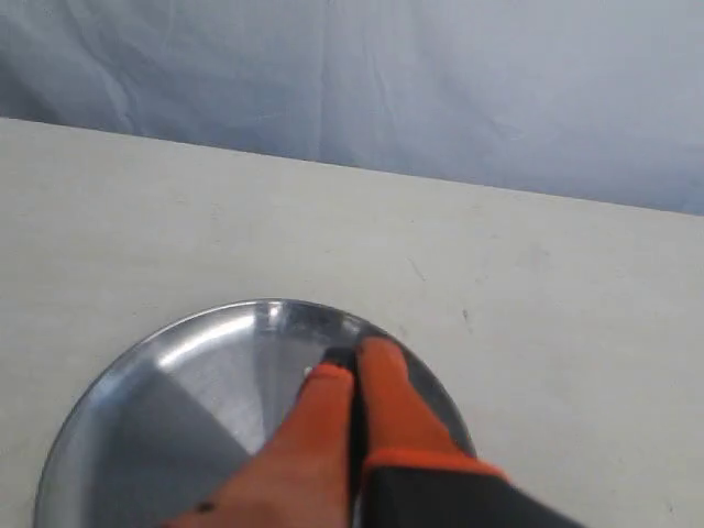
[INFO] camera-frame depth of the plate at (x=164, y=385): 36.2 cm
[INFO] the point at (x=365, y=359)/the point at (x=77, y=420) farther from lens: The point at (x=77, y=420)
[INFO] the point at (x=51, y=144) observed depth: 52.0 cm
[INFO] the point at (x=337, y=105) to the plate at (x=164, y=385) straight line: 37.0 cm
